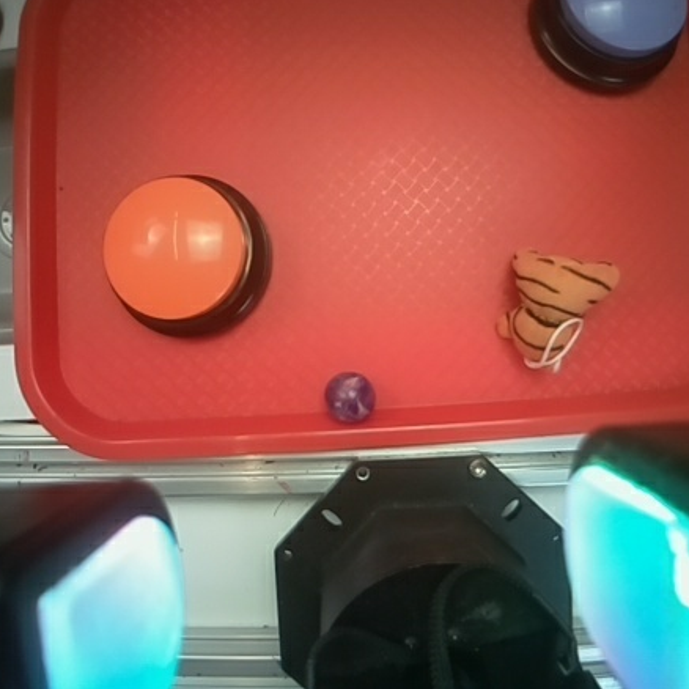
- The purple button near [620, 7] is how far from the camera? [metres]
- 0.26 metres
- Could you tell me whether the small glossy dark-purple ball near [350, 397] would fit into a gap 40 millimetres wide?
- Yep
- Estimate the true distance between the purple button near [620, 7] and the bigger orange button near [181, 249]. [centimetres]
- 26 centimetres
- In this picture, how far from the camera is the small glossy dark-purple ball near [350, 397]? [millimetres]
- 262 millimetres
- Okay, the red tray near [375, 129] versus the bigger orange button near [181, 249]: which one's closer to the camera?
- The bigger orange button
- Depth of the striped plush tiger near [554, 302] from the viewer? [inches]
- 10 inches
